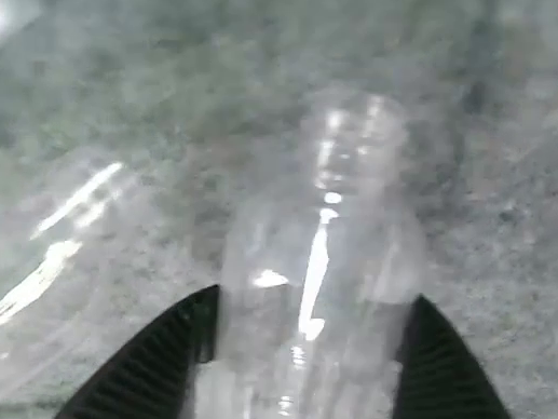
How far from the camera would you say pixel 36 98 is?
10.6 centimetres

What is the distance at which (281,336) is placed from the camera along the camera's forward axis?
125 mm

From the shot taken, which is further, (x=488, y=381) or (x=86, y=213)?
(x=86, y=213)

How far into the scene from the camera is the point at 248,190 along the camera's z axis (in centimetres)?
11.6

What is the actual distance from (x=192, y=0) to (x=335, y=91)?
34 mm

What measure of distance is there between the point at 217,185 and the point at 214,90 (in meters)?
0.022

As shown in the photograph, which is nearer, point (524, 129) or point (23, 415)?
point (524, 129)

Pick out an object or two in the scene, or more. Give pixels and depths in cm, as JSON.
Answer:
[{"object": "bottle", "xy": [324, 225], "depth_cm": 11.3}]

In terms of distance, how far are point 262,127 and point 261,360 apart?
6.1 centimetres

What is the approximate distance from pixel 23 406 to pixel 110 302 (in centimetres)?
5.2

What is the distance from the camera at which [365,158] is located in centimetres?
10.8

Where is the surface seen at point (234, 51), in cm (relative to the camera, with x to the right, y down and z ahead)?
(-0.9, -3.3, 10.2)

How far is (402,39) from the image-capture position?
10.2 cm

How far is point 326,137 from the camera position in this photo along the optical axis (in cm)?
10.7

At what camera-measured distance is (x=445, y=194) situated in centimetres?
12.0

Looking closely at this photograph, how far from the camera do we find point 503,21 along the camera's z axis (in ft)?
0.330

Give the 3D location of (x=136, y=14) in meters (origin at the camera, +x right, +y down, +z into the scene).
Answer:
(-0.028, -0.039, 0.099)

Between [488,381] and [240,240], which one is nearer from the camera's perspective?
[488,381]
